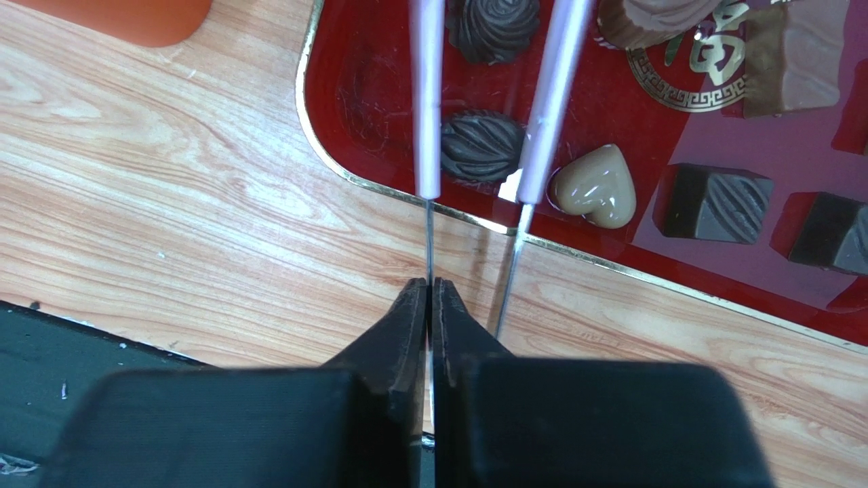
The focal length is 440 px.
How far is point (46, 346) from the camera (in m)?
0.170
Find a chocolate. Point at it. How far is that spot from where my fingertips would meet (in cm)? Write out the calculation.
Where the fingertips would meet: pixel (426, 292), depth ~ 14.9 cm
Chocolate: pixel (719, 198), depth ~ 14.4 cm
Ahead = object depth - fingertip depth = 14.4 - 14.9 = -0.5 cm
Right of the fingertips ~ 9.7 cm
Down from the fingertips ~ -3.2 cm
Straight-line distance = sqrt(ahead**2 + right**2 + down**2) = sqrt((-0.5)**2 + 9.7**2 + (-3.2)**2) = 10.2 cm
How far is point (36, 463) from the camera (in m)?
0.177
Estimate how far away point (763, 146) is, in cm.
15.5
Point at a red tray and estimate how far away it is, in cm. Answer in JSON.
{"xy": [800, 148], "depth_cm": 15.5}
